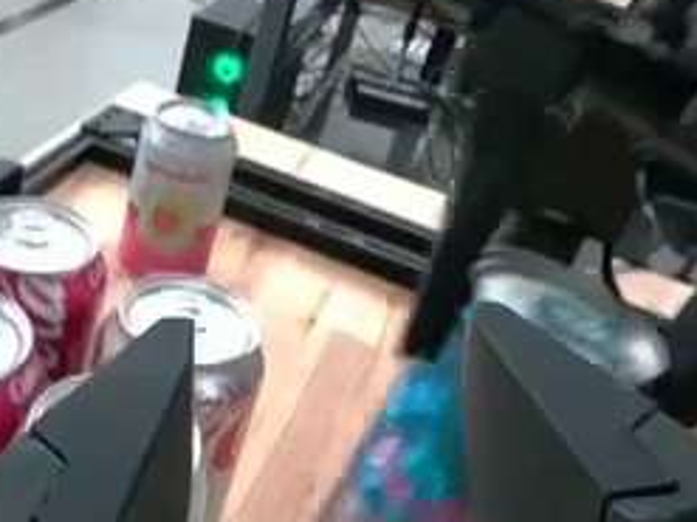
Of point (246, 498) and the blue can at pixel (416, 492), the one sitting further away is point (246, 498).
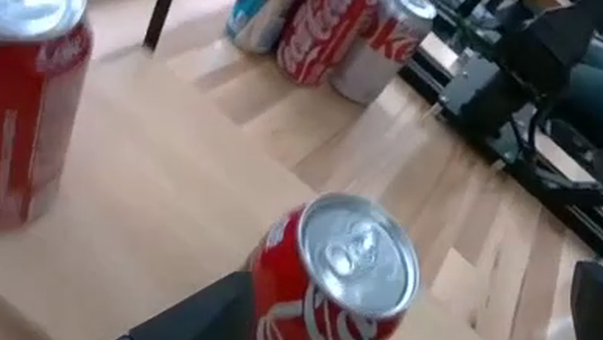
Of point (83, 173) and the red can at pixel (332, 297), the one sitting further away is point (83, 173).
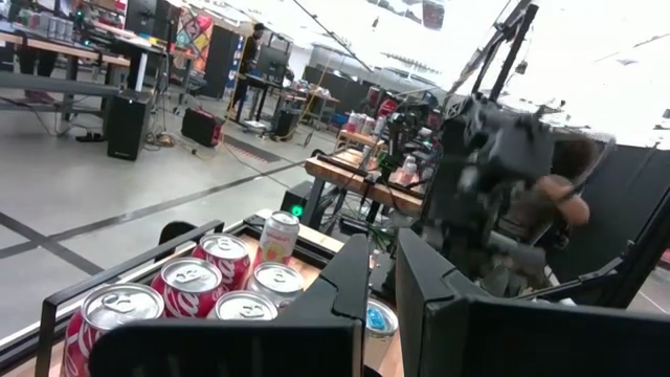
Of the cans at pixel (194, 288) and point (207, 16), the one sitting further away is point (207, 16).
